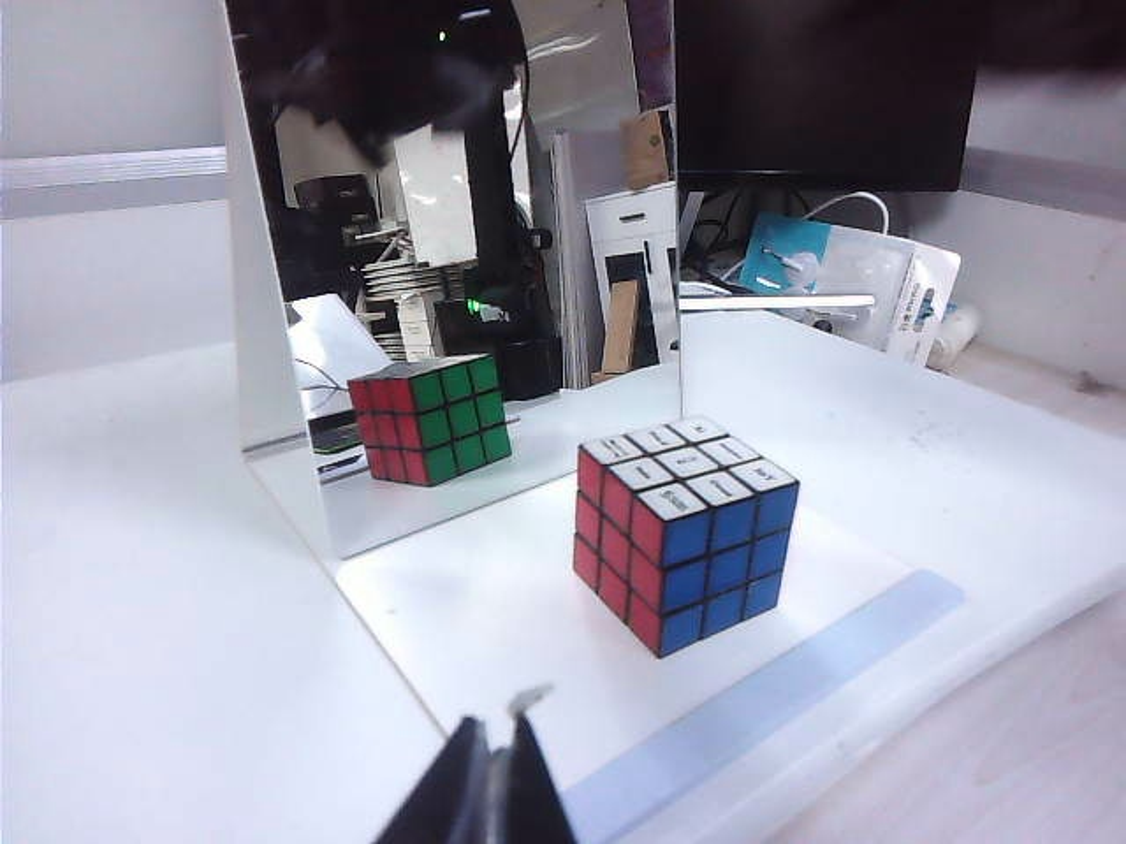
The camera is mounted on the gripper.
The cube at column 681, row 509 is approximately 7.7 cm in width.
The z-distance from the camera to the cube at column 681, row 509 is 25.4 cm.
